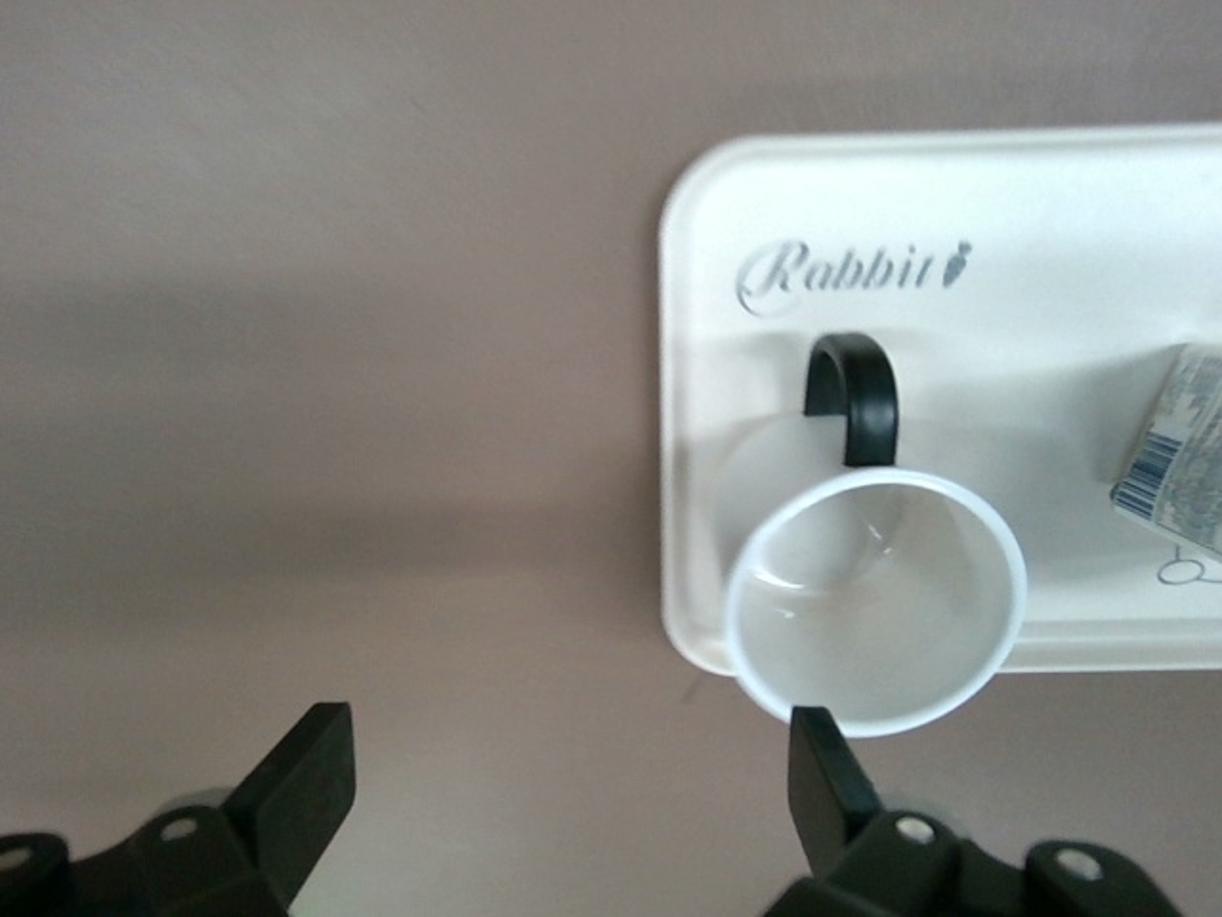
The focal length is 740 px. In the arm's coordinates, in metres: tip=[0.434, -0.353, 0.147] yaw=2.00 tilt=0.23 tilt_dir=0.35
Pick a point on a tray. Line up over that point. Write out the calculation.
Tray: pixel (1033, 272)
Spot straight below the gripper: (598, 495)
Offset right in the image ≈ 0.166 m
Offset up in the image ≈ 0.090 m
Image right, in the arm's axes = (cos(yaw), sin(yaw)) = (cos(2.00), sin(2.00)) = (-0.416, 0.909)
Image up, in the arm's axes = (-sin(yaw), cos(yaw)) = (-0.909, -0.416)
Move = offset right × image right + offset up × image up = 0.166 × (-0.416, 0.909) + 0.090 × (-0.909, -0.416) = (-0.151, 0.113) m
Target = tip + move = (0.434, -0.353) + (-0.151, 0.113) = (0.283, -0.240) m
Distance to move = √((-0.151)² + 0.113²) = 0.189 m
Lined up before the move (within 0.02 m)? 0.189 ≥ 0.02, so no
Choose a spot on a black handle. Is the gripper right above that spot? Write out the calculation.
Black handle: pixel (850, 381)
Spot straight below the gripper: (598, 495)
Offset right in the image ≈ 0.082 m
Offset up in the image ≈ 0.063 m
Image right, in the arm's axes = (cos(yaw), sin(yaw)) = (cos(2.00), sin(2.00)) = (-0.416, 0.909)
Image up, in the arm's axes = (-sin(yaw), cos(yaw)) = (-0.909, -0.416)
Move = offset right × image right + offset up × image up = 0.082 × (-0.416, 0.909) + 0.063 × (-0.909, -0.416) = (-0.091, 0.048) m
Target = tip + move = (0.434, -0.353) + (-0.091, 0.048) = (0.343, -0.305) m
Distance to move = √((-0.091)² + 0.048²) = 0.103 m
Lined up (within 0.02 m)? 0.103 ≥ 0.02, so no
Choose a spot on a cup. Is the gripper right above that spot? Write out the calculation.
Cup: pixel (875, 577)
Spot straight below the gripper: (598, 495)
Offset right in the image ≈ 0.116 m
Offset up in the image ≈ -0.033 m
Image right, in the arm's axes = (cos(yaw), sin(yaw)) = (cos(2.00), sin(2.00)) = (-0.416, 0.909)
Image up, in the arm's axes = (-sin(yaw), cos(yaw)) = (-0.909, -0.416)
Move = offset right × image right + offset up × image up = 0.116 × (-0.416, 0.909) + (-0.033) × (-0.909, -0.416) = (-0.018, 0.119) m
Target = tip + move = (0.434, -0.353) + (-0.018, 0.119) = (0.416, -0.234) m
Distance to move = √((-0.018)² + 0.119²) = 0.120 m
Lined up (within 0.02 m)? 0.120 ≥ 0.02, so no
